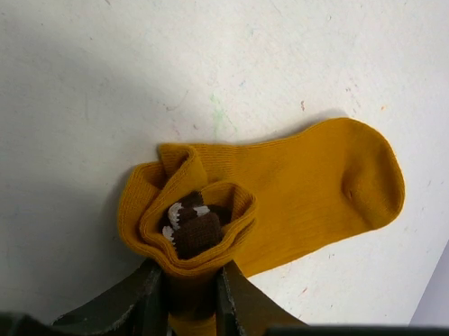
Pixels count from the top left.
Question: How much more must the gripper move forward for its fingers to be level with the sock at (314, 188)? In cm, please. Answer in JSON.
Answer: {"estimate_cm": 6.4}

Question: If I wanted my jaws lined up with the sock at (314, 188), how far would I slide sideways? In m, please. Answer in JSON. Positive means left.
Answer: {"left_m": -0.068}

